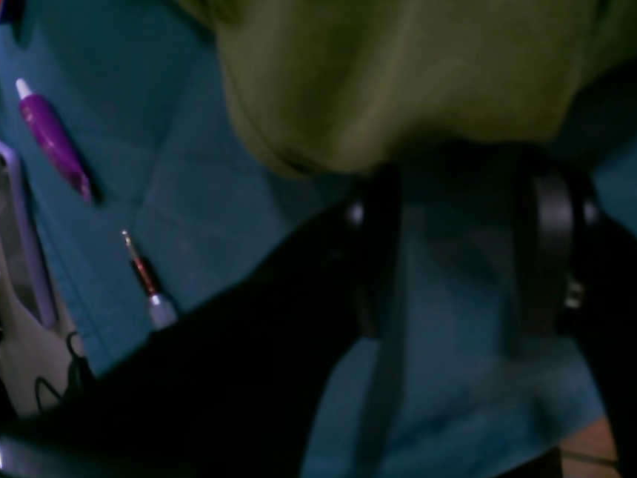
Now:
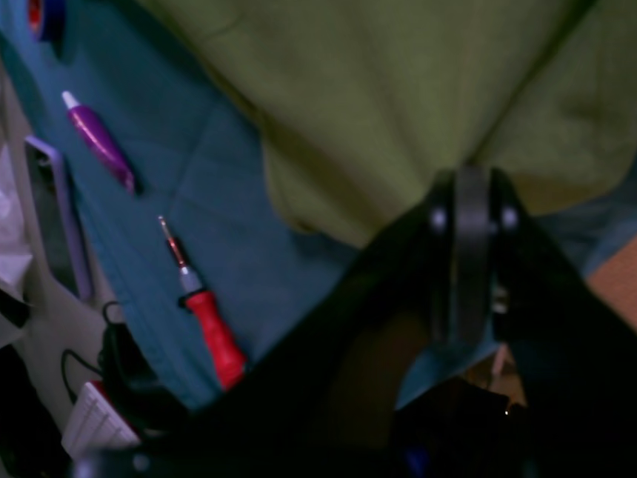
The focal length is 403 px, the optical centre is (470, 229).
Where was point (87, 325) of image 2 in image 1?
[53, 354]
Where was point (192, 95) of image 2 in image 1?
[156, 75]
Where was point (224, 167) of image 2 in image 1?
[198, 167]
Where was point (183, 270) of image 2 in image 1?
[153, 299]
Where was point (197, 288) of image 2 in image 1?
[171, 322]
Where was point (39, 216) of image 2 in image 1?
out of view
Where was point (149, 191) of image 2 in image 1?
[111, 199]
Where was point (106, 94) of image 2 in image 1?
[56, 81]
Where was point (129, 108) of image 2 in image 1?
[82, 96]
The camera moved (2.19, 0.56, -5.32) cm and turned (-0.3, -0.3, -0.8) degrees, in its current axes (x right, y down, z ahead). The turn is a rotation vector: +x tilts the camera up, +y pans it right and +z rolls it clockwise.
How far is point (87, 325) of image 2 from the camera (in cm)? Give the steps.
Same point in image 1: (53, 354)
Lens distortion: too large to triangulate
Estimated depth ≈ 41.3 cm
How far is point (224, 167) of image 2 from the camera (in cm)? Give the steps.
Same point in image 1: (198, 167)
Lens distortion: small
Corrected for the turn = (198, 167) rotated by (0.3, 0.3, 0.8) degrees = (202, 161)
Parallax in x = 202 - 224 = -22 px
Pixels from centre = 202 - 470 = -268 px
Depth = (focal length * move right - pixels from centre * move ahead) / parallax = (403 * 2.19 - (-268) * (-5.32)) / (-22) = (882.57 - 1425.76) / (-22) = -543.19 / (-22) = 24.7 cm
